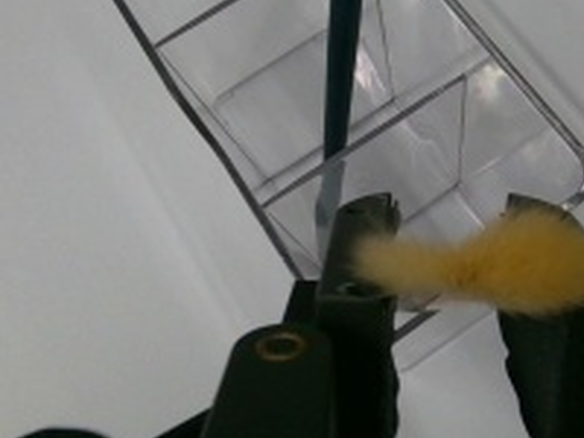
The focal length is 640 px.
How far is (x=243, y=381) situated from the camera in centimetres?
6.9

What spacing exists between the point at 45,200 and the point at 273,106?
0.10 meters

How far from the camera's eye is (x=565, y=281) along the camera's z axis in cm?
7.5

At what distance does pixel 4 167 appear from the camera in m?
0.27

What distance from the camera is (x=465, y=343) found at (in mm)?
207

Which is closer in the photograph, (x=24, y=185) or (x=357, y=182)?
(x=357, y=182)

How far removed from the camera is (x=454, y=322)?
0.679ft

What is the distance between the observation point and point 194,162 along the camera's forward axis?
249mm

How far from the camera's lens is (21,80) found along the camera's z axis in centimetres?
27.9

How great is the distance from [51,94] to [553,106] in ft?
0.66

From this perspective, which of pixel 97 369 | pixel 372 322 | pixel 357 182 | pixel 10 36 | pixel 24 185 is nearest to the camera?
pixel 372 322

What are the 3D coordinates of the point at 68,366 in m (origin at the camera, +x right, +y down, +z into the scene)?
(-0.077, 0.052, 0.238)

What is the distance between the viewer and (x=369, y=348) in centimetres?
7.9

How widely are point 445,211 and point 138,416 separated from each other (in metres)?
0.12

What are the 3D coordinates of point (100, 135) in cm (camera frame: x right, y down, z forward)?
(-7.4, -3.3, 26.2)

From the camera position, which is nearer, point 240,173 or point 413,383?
point 413,383

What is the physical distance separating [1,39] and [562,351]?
28.0 cm

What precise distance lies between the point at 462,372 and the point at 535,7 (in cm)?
14.4

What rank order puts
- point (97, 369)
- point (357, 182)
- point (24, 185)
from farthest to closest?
point (24, 185), point (97, 369), point (357, 182)

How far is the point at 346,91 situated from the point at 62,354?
0.469 feet

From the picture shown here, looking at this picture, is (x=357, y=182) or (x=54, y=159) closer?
(x=357, y=182)

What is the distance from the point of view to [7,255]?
0.26 meters

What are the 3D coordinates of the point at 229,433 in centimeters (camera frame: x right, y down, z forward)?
(-0.6, 2.0, 6.1)
